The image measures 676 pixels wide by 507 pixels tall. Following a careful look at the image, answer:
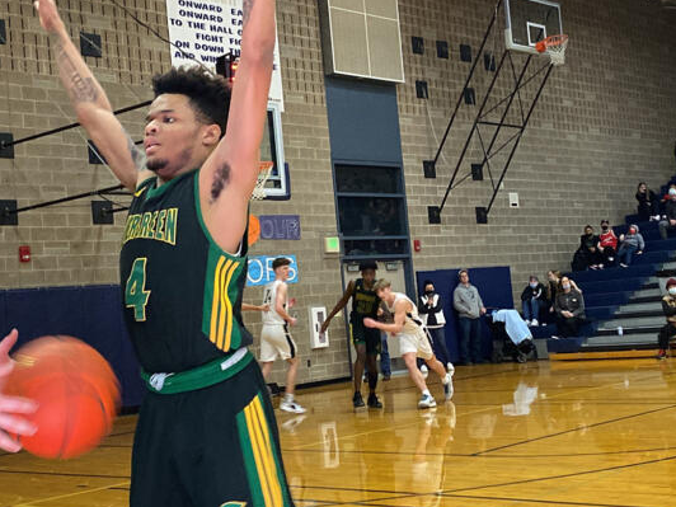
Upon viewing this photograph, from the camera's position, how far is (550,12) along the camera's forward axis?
19.8 meters

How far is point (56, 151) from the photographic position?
1309 cm

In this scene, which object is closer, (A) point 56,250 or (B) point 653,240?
(A) point 56,250

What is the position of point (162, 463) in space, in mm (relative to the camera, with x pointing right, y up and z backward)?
(-459, -546, -2501)

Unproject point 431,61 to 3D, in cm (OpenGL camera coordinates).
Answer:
(184, 378, -1887)

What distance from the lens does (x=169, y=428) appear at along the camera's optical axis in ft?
8.21

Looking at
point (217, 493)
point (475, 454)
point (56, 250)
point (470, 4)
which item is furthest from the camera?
point (470, 4)

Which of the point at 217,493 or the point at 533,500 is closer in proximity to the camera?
the point at 217,493

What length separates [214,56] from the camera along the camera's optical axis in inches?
590

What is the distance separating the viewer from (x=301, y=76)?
53.7ft

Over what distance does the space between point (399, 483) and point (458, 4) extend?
48.3 ft

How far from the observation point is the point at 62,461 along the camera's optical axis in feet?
30.3

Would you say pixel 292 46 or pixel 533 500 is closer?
pixel 533 500

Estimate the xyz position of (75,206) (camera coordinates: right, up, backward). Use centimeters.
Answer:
(-364, 65, -1322)

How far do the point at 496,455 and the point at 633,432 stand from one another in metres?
1.41

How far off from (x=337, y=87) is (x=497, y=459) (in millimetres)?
10747

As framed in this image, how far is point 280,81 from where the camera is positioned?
15968 mm

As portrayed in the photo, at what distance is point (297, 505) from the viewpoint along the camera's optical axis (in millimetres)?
6068

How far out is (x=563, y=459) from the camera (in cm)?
712

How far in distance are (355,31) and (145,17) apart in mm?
4371

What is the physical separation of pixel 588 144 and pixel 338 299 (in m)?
8.49

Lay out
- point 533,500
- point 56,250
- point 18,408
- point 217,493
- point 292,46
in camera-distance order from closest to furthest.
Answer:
1. point 18,408
2. point 217,493
3. point 533,500
4. point 56,250
5. point 292,46

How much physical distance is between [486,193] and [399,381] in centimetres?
512
